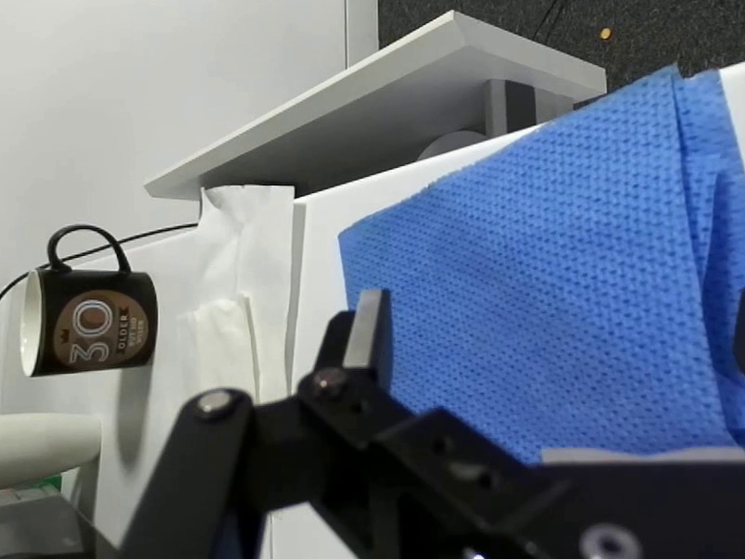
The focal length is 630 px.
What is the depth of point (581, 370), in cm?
20.5
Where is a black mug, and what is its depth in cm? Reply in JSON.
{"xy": [89, 308], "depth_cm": 52.0}
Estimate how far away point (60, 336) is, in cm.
50.6
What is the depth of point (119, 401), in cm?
62.6
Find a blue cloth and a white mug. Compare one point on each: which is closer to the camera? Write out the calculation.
Blue cloth: pixel (567, 261), depth ~ 20.8 cm
White mug: pixel (31, 444), depth ~ 61.7 cm
Depths: 20.8 < 61.7
Closer to the camera: blue cloth
